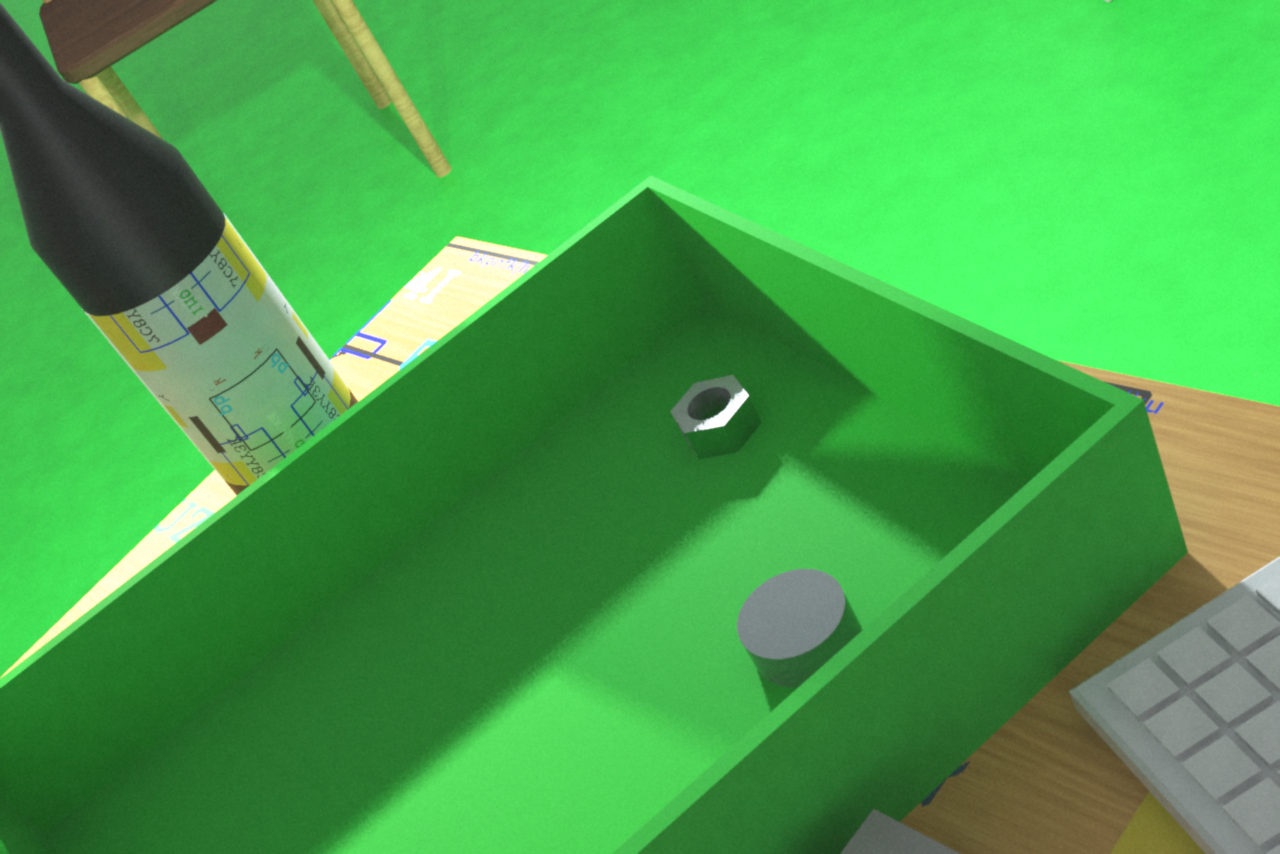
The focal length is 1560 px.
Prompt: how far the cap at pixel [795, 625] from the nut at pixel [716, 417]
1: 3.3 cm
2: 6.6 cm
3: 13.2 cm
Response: 3

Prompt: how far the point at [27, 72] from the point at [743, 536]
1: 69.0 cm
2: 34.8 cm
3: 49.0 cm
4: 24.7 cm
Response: 2

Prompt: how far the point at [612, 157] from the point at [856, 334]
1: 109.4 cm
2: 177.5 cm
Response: 2

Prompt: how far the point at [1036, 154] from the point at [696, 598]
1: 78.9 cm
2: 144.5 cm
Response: 2

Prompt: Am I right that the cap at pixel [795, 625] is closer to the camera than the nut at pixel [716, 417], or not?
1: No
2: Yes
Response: 2

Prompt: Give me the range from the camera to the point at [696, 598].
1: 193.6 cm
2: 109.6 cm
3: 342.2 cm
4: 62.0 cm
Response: 4

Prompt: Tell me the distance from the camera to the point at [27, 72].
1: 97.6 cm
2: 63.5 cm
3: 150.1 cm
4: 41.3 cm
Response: 2

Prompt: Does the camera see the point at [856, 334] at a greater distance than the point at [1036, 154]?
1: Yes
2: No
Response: 2

